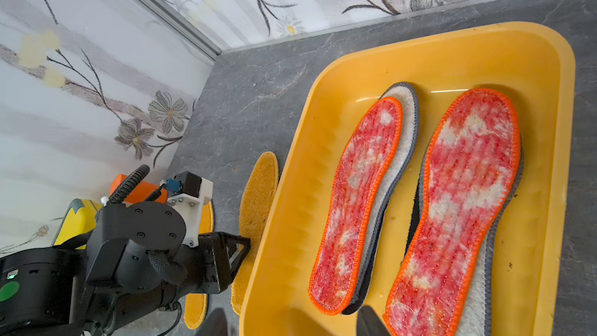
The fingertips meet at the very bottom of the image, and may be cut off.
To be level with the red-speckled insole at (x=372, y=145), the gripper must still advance 24 centimeters.
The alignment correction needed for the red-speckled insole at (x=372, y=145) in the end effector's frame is 10 centimeters right and 4 centimeters down.
